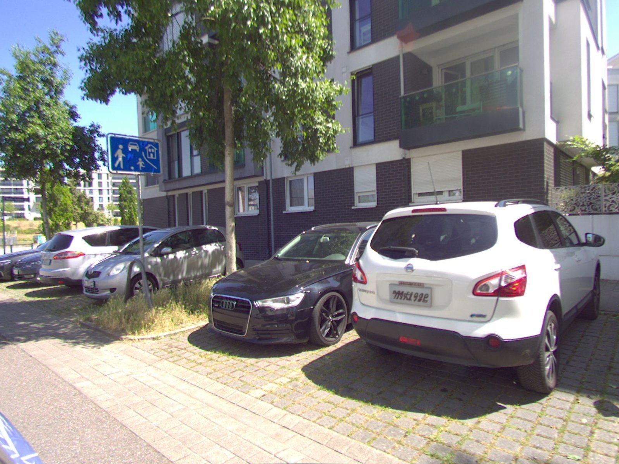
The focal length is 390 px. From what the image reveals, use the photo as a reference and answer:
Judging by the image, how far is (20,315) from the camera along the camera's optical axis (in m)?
7.53

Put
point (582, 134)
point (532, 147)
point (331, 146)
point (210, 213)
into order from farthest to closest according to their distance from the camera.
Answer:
point (210, 213) → point (582, 134) → point (532, 147) → point (331, 146)

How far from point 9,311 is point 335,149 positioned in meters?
7.59

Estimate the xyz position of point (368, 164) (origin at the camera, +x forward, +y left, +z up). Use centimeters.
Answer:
(1158, -177, 198)

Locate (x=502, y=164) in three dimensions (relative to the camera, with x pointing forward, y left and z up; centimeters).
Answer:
(918, -456, 155)

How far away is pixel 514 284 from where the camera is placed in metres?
2.90

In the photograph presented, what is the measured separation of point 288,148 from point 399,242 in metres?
5.07

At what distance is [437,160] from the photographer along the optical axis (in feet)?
33.7

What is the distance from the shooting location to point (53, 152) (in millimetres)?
14901

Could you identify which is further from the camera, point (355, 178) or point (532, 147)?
point (355, 178)

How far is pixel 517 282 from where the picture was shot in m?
2.89

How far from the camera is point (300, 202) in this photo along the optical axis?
544 inches

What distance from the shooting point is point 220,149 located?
333 inches

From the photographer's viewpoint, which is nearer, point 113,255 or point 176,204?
point 113,255

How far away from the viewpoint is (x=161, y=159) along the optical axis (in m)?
7.18

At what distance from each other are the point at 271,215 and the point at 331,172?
2.89 meters

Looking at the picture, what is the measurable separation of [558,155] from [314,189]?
724 cm

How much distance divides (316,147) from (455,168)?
13.5 ft

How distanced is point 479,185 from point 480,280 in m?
7.35

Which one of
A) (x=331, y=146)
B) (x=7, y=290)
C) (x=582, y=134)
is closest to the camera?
(x=331, y=146)

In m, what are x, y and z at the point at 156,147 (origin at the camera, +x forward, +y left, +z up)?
(7.22, 2.87, 1.54)

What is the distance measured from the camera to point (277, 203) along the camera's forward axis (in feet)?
47.1

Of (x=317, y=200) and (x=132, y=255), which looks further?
(x=317, y=200)
